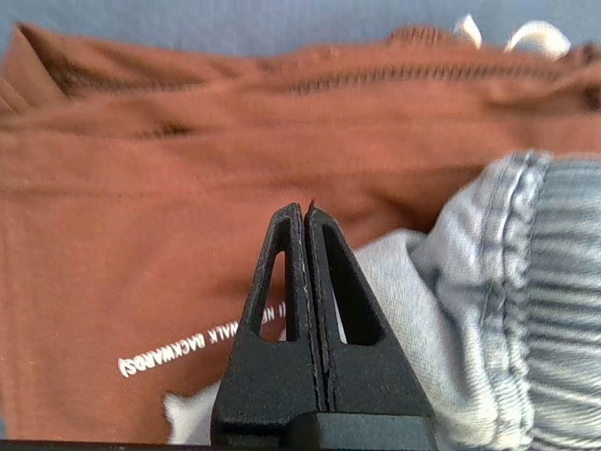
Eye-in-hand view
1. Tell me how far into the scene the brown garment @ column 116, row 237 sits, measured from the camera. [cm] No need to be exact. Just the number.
16
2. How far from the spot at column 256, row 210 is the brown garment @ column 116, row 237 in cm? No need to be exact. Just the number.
6
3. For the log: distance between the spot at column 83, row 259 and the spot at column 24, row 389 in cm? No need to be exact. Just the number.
5
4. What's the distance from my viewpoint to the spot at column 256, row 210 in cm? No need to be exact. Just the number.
17
